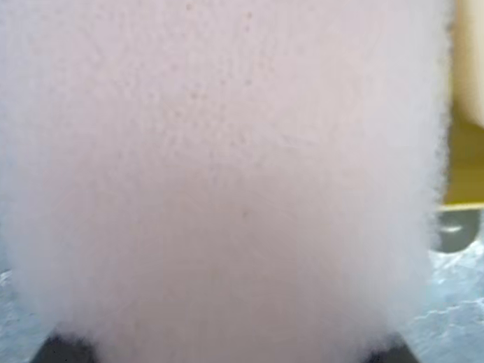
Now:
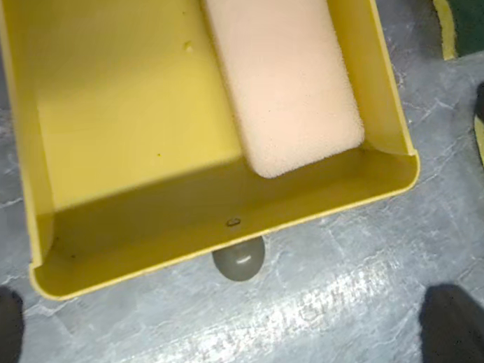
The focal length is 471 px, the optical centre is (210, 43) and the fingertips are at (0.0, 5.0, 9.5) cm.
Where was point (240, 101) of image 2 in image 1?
[478, 25]
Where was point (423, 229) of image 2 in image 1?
out of view
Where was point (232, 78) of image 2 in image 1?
out of view
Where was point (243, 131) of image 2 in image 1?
[472, 64]
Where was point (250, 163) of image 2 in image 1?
[470, 107]
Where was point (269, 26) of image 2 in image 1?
out of view
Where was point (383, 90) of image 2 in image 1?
out of view
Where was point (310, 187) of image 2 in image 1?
out of view
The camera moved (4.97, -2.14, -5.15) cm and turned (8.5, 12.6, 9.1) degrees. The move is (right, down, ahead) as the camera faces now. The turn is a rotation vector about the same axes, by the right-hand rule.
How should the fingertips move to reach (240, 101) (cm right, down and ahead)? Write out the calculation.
In image 1: (478, 25)
Lens distortion: small
Without the rotation = (478, 25) rotated by (-8.5, -12.6, -9.1) degrees = (354, 63)
Parallax in x = 354 − 240 = 114 px
Pixels from centre = 354 − 210 = 144 px
Depth = (focal length × move right − pixels from centre × move ahead) ÷ parallax = (471 × 4.97 − 144 × (-5.15)) ÷ 114 = (2340.87 − (-741.6)) ÷ 114 = 3082.47 ÷ 114 = 27.0 cm
Right of the camera ≈ 1.7 cm
Down from the camera ≈ 3.1 cm
Offset = (right, down, depth) − fingertips = (1.7, 3.1, 27.0) − (0.0, 5.0, 9.5) = (1.7, -1.9, 17.5) cm
Between the fingers? no
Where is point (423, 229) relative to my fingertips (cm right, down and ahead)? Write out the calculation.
In image 1: out of view, so can't triangulate
Estimated depth ≈ 30.9 cm
Right of the camera ≈ 14.0 cm
Down from the camera ≈ 11.4 cm
Offset = (right, down, depth) − fingertips = (14.0, 11.4, 30.9) − (0.0, 5.0, 9.5) = (14.0, 6.4, 21.4) cm
Between the fingers? no
